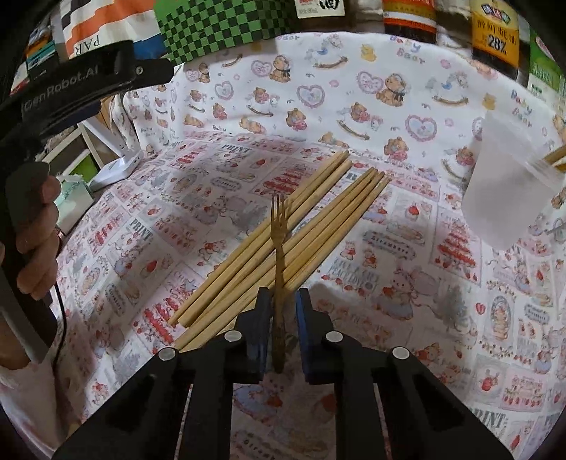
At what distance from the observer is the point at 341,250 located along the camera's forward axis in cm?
15.7

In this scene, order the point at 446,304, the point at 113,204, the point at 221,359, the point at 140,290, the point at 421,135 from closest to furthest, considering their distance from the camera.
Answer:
1. the point at 221,359
2. the point at 446,304
3. the point at 140,290
4. the point at 421,135
5. the point at 113,204

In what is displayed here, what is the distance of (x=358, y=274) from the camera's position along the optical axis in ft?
0.468

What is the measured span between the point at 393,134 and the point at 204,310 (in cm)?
25.4

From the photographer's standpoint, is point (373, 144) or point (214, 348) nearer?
point (214, 348)

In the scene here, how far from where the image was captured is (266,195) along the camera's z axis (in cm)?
20.7

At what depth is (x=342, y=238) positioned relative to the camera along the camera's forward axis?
6.42 inches

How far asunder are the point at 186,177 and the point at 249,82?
6.04 inches

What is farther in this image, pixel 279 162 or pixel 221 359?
pixel 279 162

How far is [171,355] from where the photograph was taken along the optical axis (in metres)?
0.064

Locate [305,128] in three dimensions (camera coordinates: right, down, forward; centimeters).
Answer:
(2.9, -14.6, 26.0)

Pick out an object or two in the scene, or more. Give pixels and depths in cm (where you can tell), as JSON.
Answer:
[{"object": "small wooden fork", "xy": [278, 247], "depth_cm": 15.9}, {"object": "cup", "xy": [502, 191]}]

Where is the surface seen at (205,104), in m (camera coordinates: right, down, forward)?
(-0.128, -0.223, 0.294)

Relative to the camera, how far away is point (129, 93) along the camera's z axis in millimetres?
338

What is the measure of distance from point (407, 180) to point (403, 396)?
0.211 metres

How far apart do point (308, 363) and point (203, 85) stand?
373 mm

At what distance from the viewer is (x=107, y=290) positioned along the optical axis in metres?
0.157

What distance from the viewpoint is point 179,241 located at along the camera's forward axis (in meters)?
0.184
